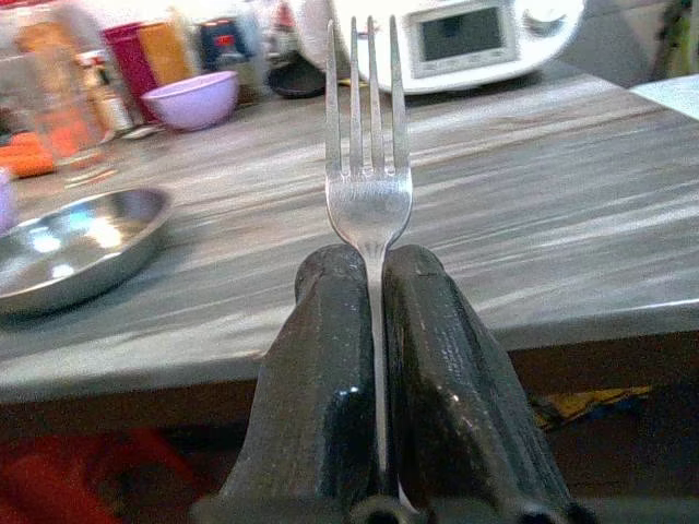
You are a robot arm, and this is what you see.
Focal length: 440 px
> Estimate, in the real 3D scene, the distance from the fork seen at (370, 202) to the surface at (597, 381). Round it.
15 centimeters
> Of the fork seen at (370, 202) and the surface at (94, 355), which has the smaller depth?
The fork seen at (370, 202)
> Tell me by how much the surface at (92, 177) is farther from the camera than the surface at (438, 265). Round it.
45 centimeters
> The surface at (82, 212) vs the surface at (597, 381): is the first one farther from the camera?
Yes
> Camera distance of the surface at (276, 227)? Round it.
33 centimeters
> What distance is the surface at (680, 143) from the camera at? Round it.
31 centimeters
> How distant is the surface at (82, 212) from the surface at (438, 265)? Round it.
36 centimeters
